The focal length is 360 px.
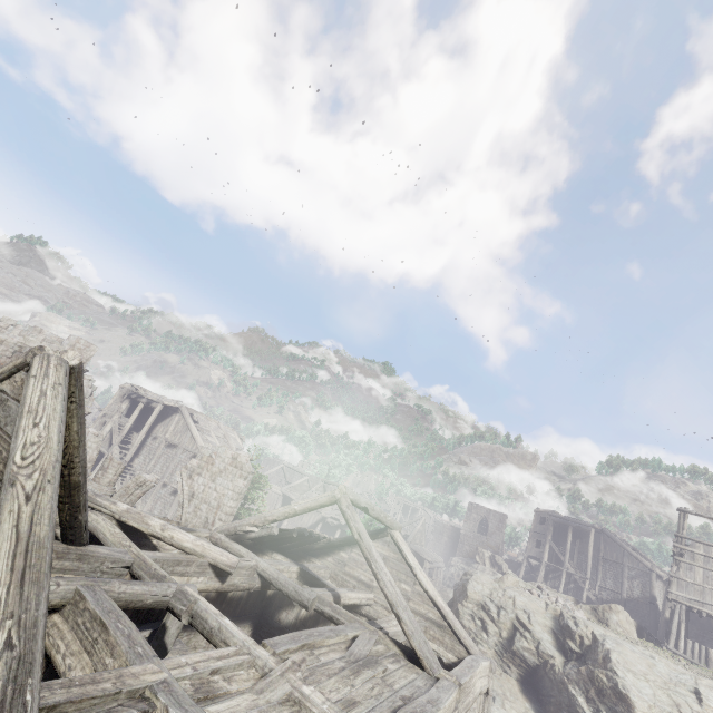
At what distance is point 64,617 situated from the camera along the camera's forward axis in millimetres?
5547

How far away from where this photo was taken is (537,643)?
60.0 feet

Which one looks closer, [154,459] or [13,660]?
[13,660]

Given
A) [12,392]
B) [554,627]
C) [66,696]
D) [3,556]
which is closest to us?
[3,556]

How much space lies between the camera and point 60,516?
22.1 ft

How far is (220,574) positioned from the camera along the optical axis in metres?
10.3

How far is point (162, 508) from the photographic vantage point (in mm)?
27906

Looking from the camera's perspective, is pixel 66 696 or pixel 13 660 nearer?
pixel 13 660

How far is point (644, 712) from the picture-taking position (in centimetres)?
1390

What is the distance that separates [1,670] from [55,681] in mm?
2049

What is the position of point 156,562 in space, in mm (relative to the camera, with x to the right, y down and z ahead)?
(-4812, 4946, 8578)

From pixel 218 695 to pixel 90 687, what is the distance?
1.78 meters

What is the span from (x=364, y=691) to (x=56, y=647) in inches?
201

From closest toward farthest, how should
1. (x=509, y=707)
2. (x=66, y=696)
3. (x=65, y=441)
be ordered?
(x=66, y=696) → (x=65, y=441) → (x=509, y=707)

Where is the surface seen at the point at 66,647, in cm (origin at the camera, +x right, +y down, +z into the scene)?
(-420, 422, 516)

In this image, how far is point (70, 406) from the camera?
5.55m

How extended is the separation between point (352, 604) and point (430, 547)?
5256 centimetres

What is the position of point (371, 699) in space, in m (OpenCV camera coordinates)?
(0.27, 6.16, 6.41)

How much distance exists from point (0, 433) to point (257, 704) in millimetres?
5087

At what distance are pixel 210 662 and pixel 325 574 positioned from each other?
10.5m

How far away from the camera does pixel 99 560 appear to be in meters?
7.39

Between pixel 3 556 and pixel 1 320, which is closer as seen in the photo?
pixel 3 556

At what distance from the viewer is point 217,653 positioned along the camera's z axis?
18.6 ft
